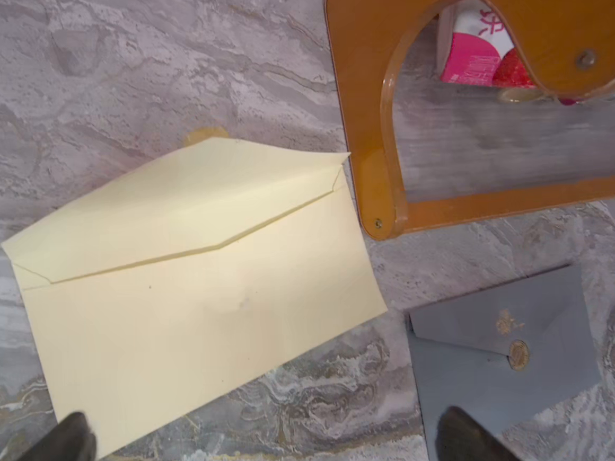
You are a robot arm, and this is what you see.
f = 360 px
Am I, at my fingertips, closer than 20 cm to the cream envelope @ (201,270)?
yes
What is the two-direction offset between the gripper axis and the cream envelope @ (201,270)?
4.1 cm to the left, then 3.9 cm down
